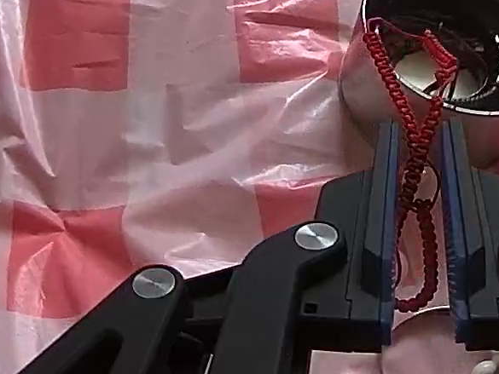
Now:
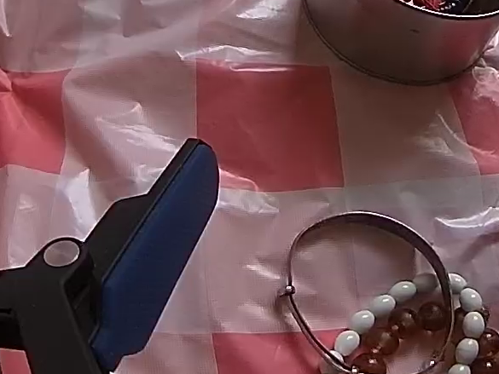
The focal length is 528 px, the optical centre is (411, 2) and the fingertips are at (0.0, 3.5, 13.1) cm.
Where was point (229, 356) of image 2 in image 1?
out of view
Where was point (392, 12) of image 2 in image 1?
[441, 115]
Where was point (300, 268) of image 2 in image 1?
[390, 367]
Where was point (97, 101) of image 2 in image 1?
[161, 236]
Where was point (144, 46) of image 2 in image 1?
[198, 174]
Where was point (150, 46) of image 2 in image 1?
[204, 174]
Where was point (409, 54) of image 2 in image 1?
[457, 149]
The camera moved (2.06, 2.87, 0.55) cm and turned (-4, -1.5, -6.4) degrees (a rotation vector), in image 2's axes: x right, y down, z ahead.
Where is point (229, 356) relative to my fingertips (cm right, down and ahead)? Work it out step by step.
In image 1: out of view, so can't triangulate
Estimated depth ~ 13.2 cm
Right of the camera ~ -5.7 cm
Down from the camera ~ 11.2 cm
From the fingertips = (right, down, depth) - fingertips = (-5.7, 11.2, 13.2) - (0.0, 3.5, 13.1) = (-5.7, 7.7, 0.1) cm
Would the fingertips close on that exact spot? no
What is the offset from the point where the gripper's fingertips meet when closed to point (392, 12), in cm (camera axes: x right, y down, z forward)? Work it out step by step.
In image 1: (441, 115)
Lens distortion: small
Corrected for the turn = (441, 115) rotated by (4, 1.5, 6.4) degrees = (444, 81)
Shift in y = 81 - 12 = 69 px
Pixels from centre = 81 - 2 = 79 px
Depth = (focal length * move down - pixels from centre * move ahead) / shift = (528 * 2.87 - 79 * 0.55) / 69 = (1515.36 - 43.45) / 69 = 1471.91 / 69 = 21.3 cm
Right of the camera = (x - centre x) * depth / focal length = (392 - 411) * 21.3 / 528 = -0.8 cm
Down from the camera = (y - centre y) * depth / focal length = (12 - 2) * 21.3 / 528 = 0.4 cm
From the fingertips = (right, down, depth) - fingertips = (-0.8, 0.4, 21.3) - (0.0, 3.5, 13.1) = (-0.8, -3.1, 8.2) cm
Would the fingertips close on that exact spot? no
